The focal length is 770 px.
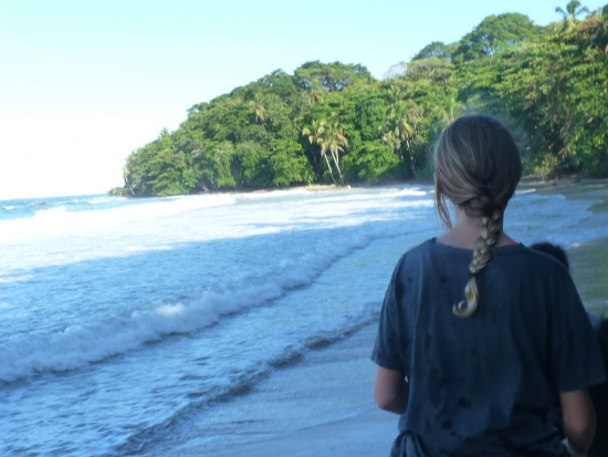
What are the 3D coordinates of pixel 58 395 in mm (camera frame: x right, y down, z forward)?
(-2356, 1616, 7552)

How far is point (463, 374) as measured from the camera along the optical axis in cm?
175

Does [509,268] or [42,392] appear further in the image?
[42,392]

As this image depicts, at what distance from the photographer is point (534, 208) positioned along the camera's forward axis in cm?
2810

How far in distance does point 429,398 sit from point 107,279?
49.6ft

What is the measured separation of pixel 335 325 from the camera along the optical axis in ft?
33.1

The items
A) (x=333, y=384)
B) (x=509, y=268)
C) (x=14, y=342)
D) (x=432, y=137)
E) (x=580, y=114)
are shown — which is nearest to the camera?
(x=509, y=268)

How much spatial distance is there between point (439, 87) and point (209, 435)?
7554 cm

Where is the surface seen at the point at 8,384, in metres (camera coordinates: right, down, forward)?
(-3.03, 1.62, 8.13)

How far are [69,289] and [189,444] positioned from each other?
32.1 ft

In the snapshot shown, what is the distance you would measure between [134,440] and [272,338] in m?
3.82

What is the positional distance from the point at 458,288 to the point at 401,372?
1.12ft

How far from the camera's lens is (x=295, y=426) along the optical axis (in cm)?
602

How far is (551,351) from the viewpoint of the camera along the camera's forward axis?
1.73 metres

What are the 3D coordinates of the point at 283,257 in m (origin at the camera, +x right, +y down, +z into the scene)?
(-0.49, 0.72, 19.00)

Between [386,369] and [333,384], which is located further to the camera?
[333,384]

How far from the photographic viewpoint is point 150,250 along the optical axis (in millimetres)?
22019

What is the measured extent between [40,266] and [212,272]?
508 cm

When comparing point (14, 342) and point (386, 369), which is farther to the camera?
point (14, 342)

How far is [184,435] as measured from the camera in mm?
6080

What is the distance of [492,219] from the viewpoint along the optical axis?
1.76m

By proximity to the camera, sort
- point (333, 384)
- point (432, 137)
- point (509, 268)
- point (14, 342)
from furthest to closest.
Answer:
point (14, 342) → point (333, 384) → point (432, 137) → point (509, 268)

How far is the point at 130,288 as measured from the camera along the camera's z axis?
14704mm
